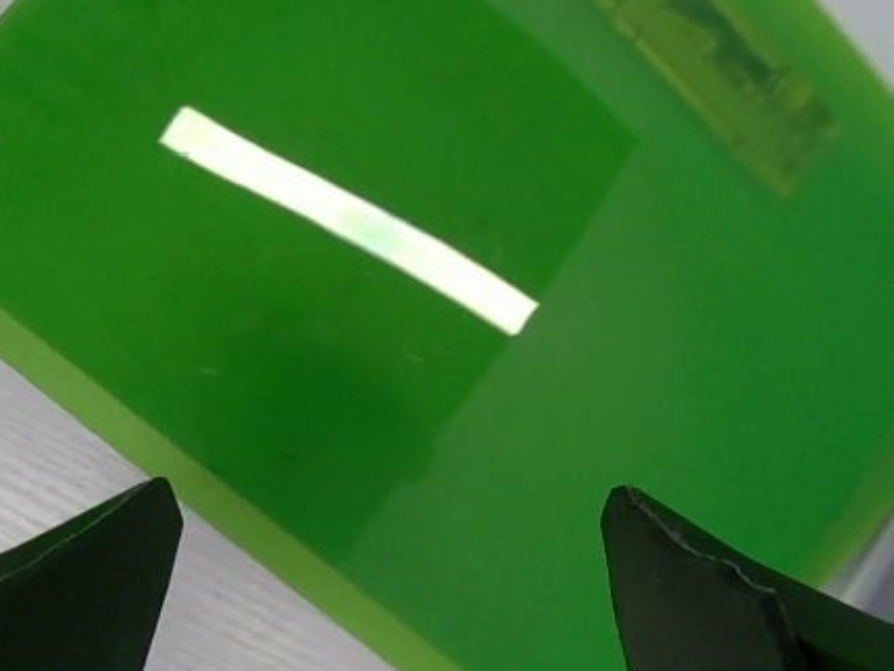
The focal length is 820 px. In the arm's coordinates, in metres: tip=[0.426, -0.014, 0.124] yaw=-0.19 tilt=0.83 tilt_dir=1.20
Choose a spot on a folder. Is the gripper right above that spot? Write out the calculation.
Folder: pixel (444, 234)
Spot straight below the gripper: (338, 440)
Offset right in the picture ≈ 0.032 m
Offset up in the picture ≈ 0.064 m
Picture right, in the arm's axes = (cos(yaw), sin(yaw)) = (cos(-0.19), sin(-0.19)) = (0.982, -0.189)
Picture up, in the arm's axes = (-sin(yaw), cos(yaw)) = (0.189, 0.982)
Move = offset right × picture right + offset up × picture up = 0.032 × (0.982, -0.189) + 0.064 × (0.189, 0.982) = (0.044, 0.057) m
Goal = tip + move = (0.426, -0.014) + (0.044, 0.057) = (0.470, 0.043) m
Length of the move = √(0.044² + 0.057²) = 0.072 m
Lined up (within 0.02 m)? 0.072 ≥ 0.02, so no
